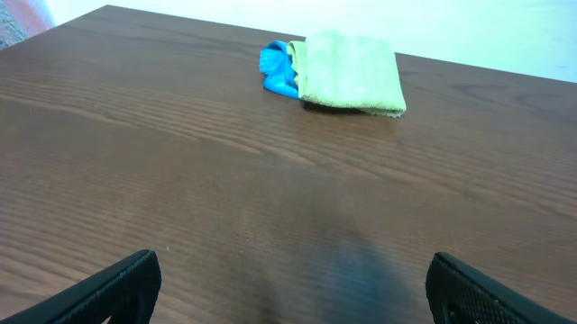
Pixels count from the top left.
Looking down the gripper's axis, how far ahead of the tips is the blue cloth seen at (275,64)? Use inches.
Looks like 15.1 inches.
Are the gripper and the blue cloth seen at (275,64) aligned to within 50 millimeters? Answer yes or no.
Yes
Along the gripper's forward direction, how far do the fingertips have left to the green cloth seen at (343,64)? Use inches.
13.2 inches in the pointing direction.
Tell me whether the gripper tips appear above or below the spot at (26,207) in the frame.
The gripper tips appear below the spot at (26,207) in the frame.
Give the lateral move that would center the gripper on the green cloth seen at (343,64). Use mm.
About 71 millimeters to the right.
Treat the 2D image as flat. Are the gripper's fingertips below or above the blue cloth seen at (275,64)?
In the 2D image, the gripper's fingertips are below the blue cloth seen at (275,64).
